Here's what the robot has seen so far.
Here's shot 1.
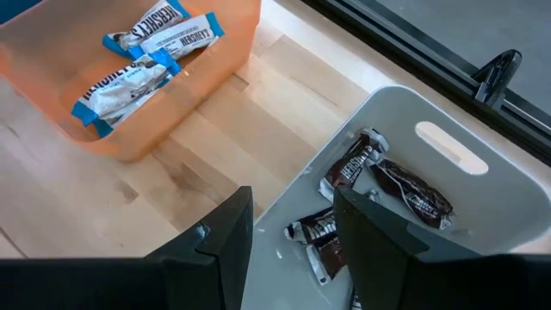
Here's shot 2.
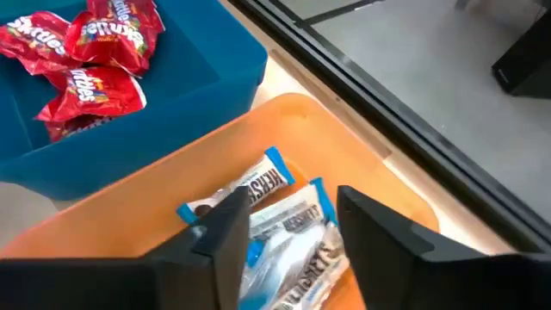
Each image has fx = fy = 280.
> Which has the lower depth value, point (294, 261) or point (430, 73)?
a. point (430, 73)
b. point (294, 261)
b
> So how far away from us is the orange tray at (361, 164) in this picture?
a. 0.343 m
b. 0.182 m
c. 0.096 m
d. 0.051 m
b
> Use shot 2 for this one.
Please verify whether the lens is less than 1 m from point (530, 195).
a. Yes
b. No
b
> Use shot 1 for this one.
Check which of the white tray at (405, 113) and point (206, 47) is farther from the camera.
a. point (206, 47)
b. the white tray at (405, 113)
a
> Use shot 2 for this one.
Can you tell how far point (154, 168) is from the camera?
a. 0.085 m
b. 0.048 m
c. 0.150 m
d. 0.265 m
c
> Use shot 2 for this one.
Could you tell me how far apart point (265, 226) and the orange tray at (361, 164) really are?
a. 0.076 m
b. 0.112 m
a
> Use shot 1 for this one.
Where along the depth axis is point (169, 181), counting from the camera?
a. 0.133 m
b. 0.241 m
b
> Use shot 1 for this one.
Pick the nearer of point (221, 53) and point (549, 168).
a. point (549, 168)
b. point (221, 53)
b
